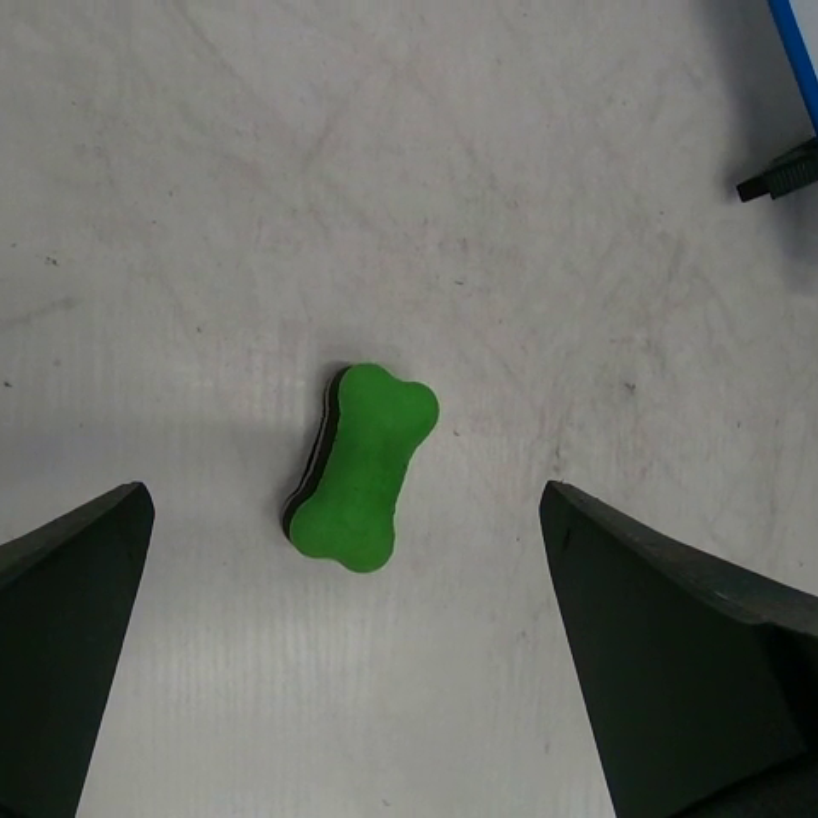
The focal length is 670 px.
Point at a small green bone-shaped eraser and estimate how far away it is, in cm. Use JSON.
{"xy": [379, 416], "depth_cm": 23.8}
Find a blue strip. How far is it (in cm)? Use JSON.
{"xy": [796, 43], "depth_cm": 27.0}
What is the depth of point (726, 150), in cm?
30.7
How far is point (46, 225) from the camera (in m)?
0.217
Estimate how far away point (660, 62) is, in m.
0.292
